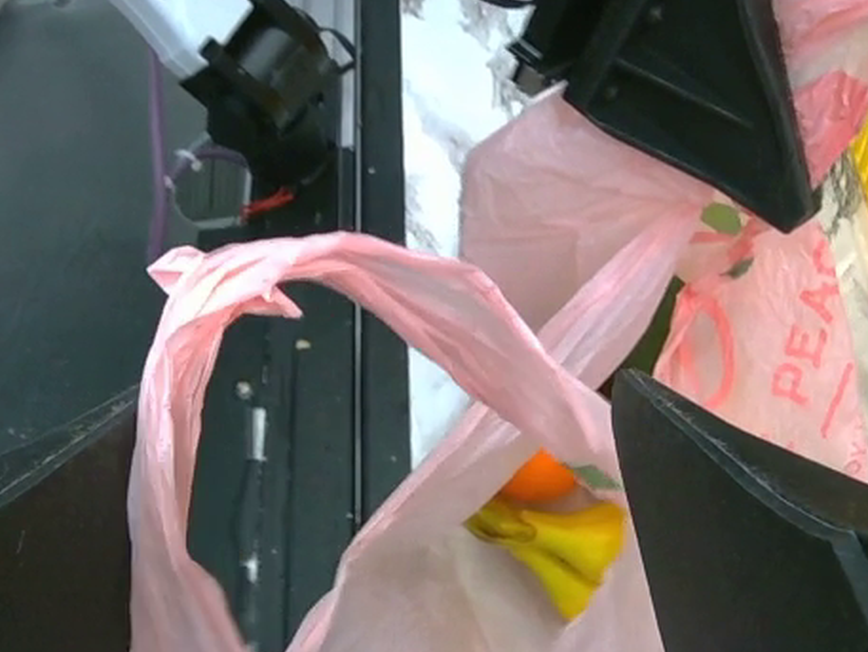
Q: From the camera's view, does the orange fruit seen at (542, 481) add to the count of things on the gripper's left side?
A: no
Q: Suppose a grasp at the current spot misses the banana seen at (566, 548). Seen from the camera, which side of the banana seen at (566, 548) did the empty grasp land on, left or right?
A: left
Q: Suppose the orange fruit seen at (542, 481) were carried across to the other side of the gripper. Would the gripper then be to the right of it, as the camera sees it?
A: yes
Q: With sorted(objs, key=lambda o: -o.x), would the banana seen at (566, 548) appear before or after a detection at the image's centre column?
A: before
